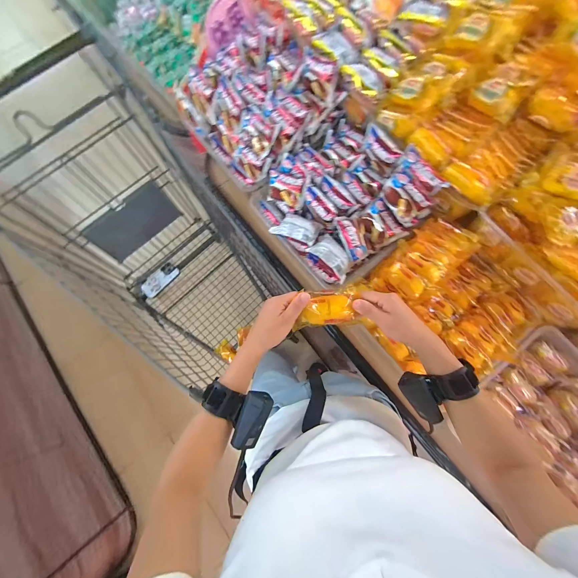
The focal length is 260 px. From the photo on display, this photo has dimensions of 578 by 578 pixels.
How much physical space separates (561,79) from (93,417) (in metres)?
1.83

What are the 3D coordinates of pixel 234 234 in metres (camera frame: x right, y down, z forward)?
(-0.216, -0.216, 1.028)

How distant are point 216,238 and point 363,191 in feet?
2.23

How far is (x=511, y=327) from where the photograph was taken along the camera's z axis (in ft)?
1.69

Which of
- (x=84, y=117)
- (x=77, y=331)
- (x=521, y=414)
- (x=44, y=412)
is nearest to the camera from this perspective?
(x=521, y=414)

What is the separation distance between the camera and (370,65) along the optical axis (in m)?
0.52

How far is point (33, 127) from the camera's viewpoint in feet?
1.90

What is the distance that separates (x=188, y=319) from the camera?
951 millimetres

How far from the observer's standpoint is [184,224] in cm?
96.7

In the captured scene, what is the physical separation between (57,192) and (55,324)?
2.953 feet

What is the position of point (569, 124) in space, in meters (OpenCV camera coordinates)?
(0.512, -0.299, 0.471)

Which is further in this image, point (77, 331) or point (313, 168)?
point (77, 331)

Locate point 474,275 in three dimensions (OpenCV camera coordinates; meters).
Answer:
(0.395, -0.029, 0.548)

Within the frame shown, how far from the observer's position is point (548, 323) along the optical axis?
1.706 ft

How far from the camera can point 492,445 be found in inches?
12.57

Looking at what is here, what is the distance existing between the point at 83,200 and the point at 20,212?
5.39 inches

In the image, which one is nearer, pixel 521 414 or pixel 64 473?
pixel 521 414

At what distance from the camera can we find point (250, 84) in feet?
1.82

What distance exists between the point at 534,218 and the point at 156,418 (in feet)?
5.04

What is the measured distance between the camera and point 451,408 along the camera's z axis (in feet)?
1.17

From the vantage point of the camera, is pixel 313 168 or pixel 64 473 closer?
pixel 313 168

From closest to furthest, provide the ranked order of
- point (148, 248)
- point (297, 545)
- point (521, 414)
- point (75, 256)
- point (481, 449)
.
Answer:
point (297, 545) → point (481, 449) → point (521, 414) → point (75, 256) → point (148, 248)

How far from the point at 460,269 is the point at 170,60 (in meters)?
0.87
